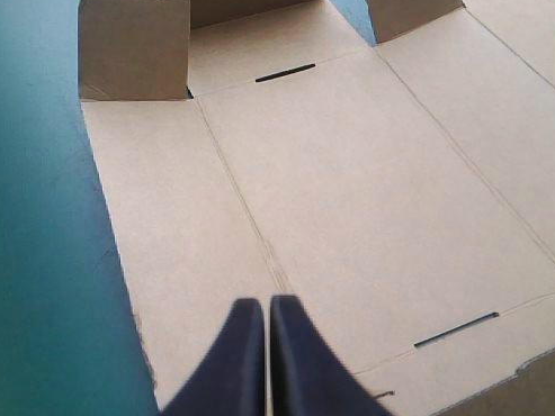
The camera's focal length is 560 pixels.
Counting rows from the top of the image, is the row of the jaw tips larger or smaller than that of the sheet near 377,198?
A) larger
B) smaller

A) larger

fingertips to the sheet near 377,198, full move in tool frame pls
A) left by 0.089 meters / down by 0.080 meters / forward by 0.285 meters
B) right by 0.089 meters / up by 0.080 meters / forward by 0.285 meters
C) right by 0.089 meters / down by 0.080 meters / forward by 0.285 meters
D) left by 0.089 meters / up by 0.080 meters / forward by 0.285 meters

C) right by 0.089 meters / down by 0.080 meters / forward by 0.285 meters

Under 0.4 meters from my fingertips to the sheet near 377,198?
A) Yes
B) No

A) Yes

